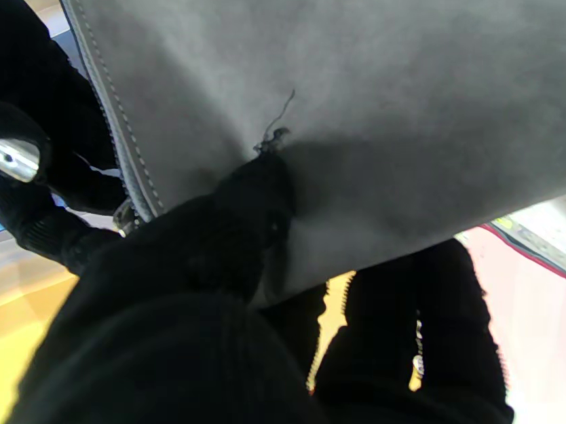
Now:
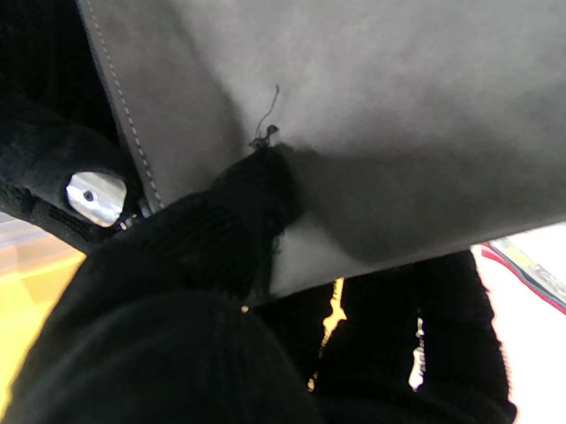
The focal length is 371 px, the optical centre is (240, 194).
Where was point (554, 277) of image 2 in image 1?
[535, 235]
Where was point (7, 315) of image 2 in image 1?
[12, 332]
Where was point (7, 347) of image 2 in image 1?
[14, 363]
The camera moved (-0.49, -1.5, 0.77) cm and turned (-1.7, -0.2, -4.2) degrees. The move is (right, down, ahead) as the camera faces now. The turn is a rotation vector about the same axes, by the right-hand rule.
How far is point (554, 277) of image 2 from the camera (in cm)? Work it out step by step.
Match in image 1: (535, 235)
Lens distortion: small
With the camera's turn undone = (535, 235) rotated by (1.7, 0.2, 4.2) degrees = (533, 245)
Shift in y = 245 - 277 = -32 px
Pixels from centre = 245 - 194 = 51 px
Depth = (focal length · move down - pixels from centre · move ahead) / shift = (371 · (-1.5) - 51 · 0.77) / (-32) = (-556.5 - 39.27) / (-32) = -595.77 / (-32) = 18.6 cm
